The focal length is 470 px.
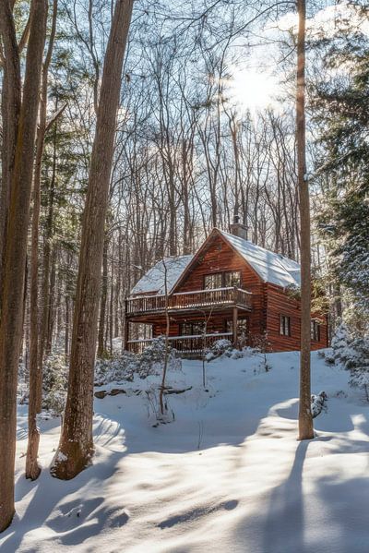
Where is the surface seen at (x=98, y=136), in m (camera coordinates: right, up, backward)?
(-1.36, 2.21, -7.35)

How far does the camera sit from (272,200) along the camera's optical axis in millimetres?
36463

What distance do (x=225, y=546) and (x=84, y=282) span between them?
439 cm

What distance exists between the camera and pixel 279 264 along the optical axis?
26.2m

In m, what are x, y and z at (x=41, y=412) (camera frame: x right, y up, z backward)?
(-3.95, -3.74, -12.86)

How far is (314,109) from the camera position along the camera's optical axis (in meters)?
11.2

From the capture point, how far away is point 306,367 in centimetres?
917

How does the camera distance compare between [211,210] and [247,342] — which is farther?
[211,210]

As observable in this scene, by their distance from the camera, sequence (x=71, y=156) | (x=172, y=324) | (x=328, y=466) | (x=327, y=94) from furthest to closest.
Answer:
(x=172, y=324)
(x=71, y=156)
(x=327, y=94)
(x=328, y=466)

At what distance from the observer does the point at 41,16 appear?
6.28m

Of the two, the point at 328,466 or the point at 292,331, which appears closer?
the point at 328,466

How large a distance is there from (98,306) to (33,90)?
3188 millimetres

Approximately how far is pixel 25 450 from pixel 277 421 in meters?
5.82

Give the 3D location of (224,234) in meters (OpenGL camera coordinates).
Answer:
(2.04, 2.16, -23.75)

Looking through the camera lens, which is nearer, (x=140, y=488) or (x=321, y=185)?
(x=140, y=488)

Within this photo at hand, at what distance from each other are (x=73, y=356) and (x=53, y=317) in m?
22.0

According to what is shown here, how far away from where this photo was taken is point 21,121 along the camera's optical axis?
601 cm

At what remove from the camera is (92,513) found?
17.7ft

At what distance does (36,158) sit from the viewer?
945 cm

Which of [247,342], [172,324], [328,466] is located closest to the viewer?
[328,466]

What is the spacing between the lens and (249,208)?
3778 centimetres

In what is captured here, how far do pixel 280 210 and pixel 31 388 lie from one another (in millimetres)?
29820

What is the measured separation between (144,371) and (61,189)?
279 inches
